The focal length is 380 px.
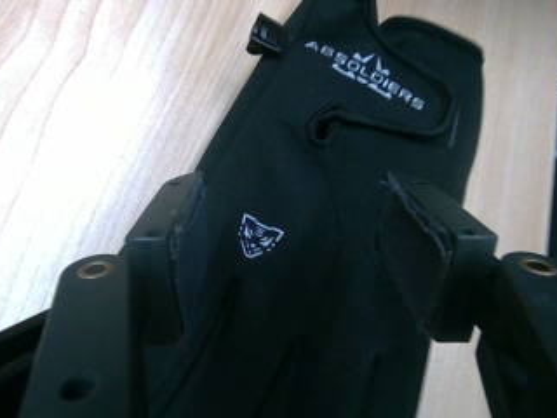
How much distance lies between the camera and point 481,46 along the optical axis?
20.5 cm

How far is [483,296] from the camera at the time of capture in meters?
0.077

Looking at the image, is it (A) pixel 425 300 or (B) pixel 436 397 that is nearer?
(A) pixel 425 300

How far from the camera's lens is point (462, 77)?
0.178 m

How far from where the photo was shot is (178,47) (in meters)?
0.175

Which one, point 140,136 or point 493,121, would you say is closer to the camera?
point 140,136

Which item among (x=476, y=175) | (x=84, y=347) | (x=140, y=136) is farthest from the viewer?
(x=476, y=175)

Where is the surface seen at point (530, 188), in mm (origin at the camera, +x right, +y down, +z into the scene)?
(120, -10, 183)

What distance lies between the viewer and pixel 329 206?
14.7cm

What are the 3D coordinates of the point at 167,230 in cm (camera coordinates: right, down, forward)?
(-2.3, 0.5, 7.9)

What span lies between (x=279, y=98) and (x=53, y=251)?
10.6cm

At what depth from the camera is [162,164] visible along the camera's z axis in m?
0.157

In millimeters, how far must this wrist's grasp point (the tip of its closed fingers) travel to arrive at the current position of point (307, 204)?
41

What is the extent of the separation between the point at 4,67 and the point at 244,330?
0.493 feet

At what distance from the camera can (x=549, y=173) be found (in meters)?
0.187

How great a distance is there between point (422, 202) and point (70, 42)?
0.545 feet

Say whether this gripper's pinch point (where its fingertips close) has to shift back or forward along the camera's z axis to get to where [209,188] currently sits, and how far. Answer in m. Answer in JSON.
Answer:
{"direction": "forward", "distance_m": 0.030}

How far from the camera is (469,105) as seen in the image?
0.176 meters

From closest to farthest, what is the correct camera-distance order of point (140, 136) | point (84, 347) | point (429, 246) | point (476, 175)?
point (84, 347)
point (429, 246)
point (140, 136)
point (476, 175)

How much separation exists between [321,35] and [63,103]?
0.113 meters

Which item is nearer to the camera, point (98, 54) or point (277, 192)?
point (277, 192)

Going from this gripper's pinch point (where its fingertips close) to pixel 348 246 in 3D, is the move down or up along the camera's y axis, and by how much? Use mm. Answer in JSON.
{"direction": "down", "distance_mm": 19}

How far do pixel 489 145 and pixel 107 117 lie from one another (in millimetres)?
179

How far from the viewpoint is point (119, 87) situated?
0.537 ft

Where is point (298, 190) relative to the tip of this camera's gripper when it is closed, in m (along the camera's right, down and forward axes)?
(0.005, -0.003, 0.040)

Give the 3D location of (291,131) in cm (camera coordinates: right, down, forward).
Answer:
(0.5, -3.1, 15.2)

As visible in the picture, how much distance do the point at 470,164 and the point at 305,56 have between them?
9.1 cm
